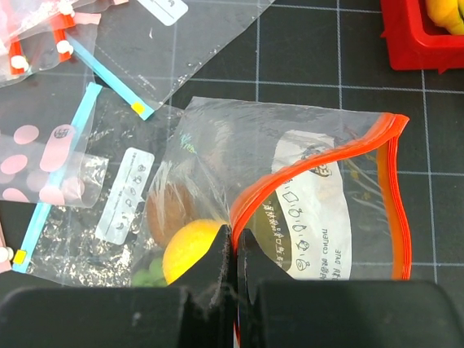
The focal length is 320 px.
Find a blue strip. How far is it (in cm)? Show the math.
Position in the image: (107, 77)
Opposite edges: (66, 35), (149, 116)
Apparent size = sqrt((149 - 66)**2 + (116 - 35)**2) = 116 px
Actual size ~ 14.2 cm
Distance = focal length * actual size / apparent size = 320 * 14.2 / 116 = 39.2 cm
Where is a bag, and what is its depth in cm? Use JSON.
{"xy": [73, 246], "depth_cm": 34.8}
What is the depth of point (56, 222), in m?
0.35
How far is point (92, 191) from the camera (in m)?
0.34
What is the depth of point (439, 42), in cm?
32.4
